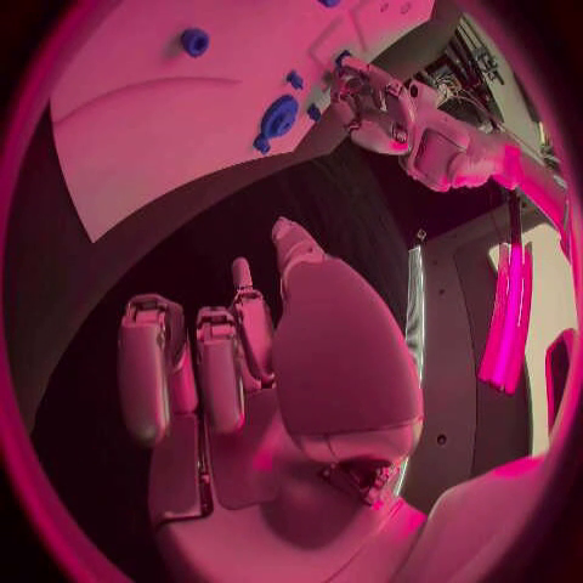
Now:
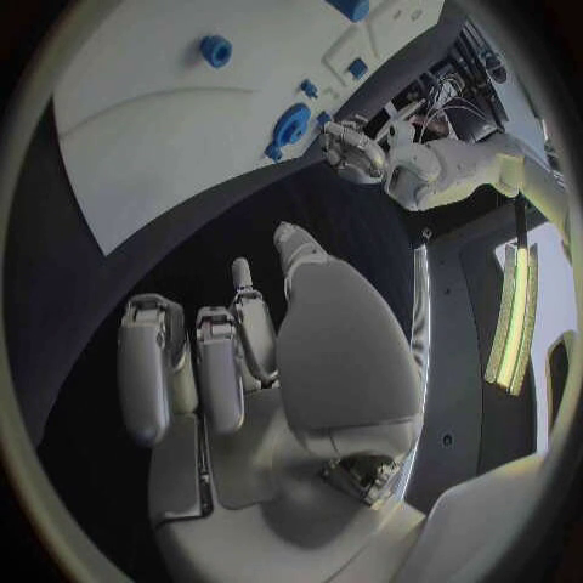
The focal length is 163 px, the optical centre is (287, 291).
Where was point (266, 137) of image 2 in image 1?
[254, 129]
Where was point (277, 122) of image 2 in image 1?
[264, 113]
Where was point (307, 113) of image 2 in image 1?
[295, 106]
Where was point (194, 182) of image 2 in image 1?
[184, 171]
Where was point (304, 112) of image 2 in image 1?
[291, 104]
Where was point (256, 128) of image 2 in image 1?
[244, 119]
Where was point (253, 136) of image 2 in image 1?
[241, 128]
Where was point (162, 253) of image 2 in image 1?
[152, 241]
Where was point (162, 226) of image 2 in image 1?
[152, 213]
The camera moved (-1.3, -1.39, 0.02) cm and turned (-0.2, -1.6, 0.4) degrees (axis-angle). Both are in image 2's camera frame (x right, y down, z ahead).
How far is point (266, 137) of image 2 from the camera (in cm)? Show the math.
In image 1: (254, 129)
Lens distortion: too large to triangulate
Estimated depth ≈ 18.0 cm
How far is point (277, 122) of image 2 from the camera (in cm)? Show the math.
In image 1: (264, 113)
Lens distortion: too large to triangulate
Estimated depth ≈ 16.5 cm
